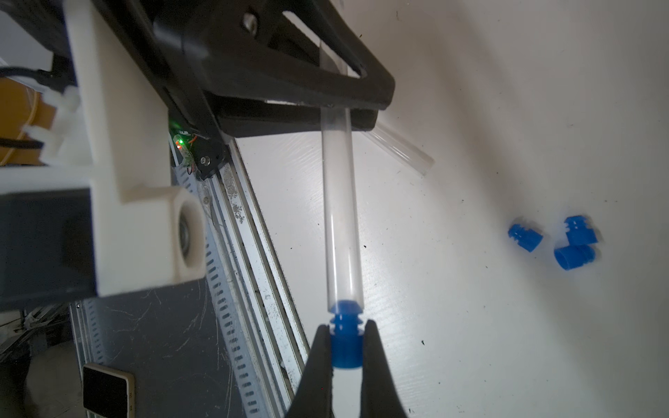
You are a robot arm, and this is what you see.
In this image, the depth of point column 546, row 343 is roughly 0.193 m.
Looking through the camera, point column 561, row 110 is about 0.191 m away.
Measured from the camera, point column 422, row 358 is 0.231 m away.
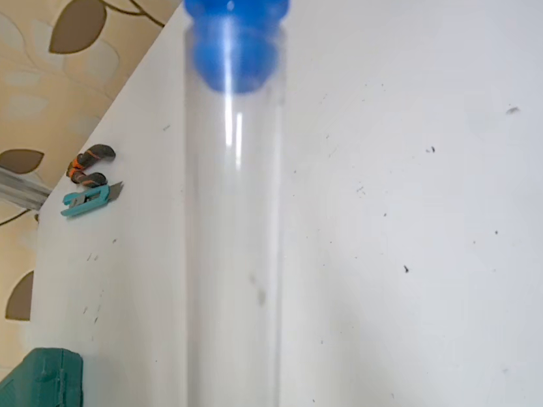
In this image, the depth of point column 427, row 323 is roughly 0.228 m.
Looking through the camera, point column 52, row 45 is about 0.654 m away.
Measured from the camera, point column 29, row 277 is 0.725 m away.
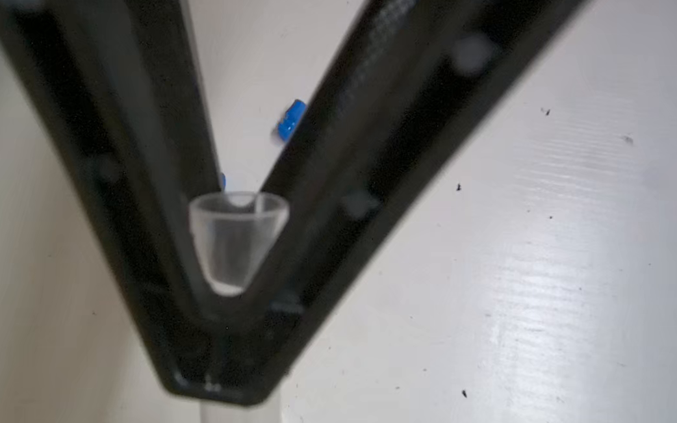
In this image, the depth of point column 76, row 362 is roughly 0.214 m.
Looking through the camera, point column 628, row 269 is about 0.252 m away.
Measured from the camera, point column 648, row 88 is 0.293 m away.
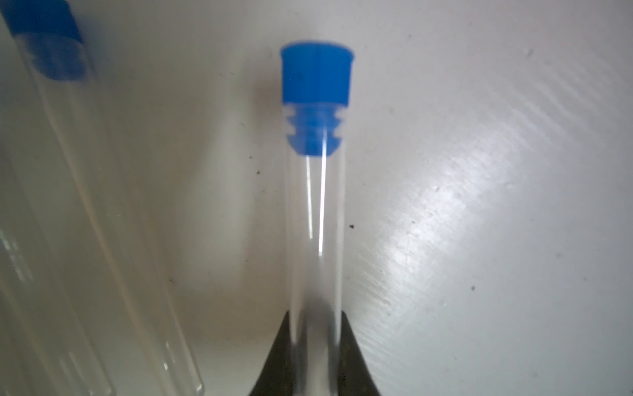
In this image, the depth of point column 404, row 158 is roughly 0.078 m.
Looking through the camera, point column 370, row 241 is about 0.087 m away.
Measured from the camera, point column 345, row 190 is 0.082 m away.
